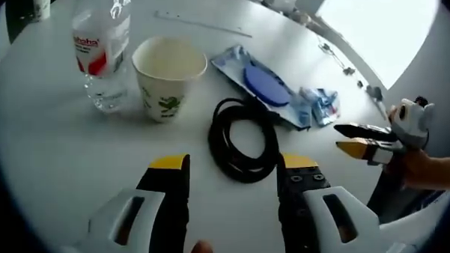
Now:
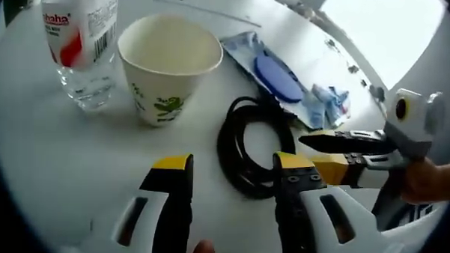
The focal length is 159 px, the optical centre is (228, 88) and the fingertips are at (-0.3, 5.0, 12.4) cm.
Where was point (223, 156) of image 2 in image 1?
[213, 147]
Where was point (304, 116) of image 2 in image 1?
[292, 116]
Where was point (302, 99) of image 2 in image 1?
[289, 101]
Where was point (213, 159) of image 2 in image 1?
[205, 149]
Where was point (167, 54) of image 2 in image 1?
[167, 65]
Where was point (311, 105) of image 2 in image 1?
[299, 106]
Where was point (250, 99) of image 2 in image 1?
[237, 101]
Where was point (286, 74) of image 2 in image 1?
[273, 80]
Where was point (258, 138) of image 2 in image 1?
[244, 133]
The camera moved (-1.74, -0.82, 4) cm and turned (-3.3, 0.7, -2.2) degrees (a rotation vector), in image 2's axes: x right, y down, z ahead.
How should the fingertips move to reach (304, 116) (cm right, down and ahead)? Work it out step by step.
Match in image 1: (292, 116)
Lens distortion: too large to triangulate
Estimated depth ≈ 22.0 cm
Right of the camera ≈ 11.5 cm
Down from the camera ≈ 4.3 cm
Offset = (right, down, depth) − fingertips = (11.5, 4.3, 22.0) − (-0.3, 5.0, 12.4) = (11.8, -0.7, 9.6) cm
Between the fingers? no
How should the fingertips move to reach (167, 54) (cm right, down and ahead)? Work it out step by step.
Match in image 1: (167, 65)
Lens distortion: small
Corrected for the turn = (167, 65) rotated by (3.3, -0.7, 2.2) degrees = (165, 53)
Disparity in x = 165 − 167 = -2 px, too small to triangulate
Estimated depth ≈ 13.2 cm
Right of the camera ≈ -5.5 cm
Down from the camera ≈ -3.0 cm
Offset = (right, down, depth) − fingertips = (-5.5, -3.0, 13.2) − (-0.3, 5.0, 12.4) = (-5.2, -8.0, 0.8) cm
Between the fingers? no
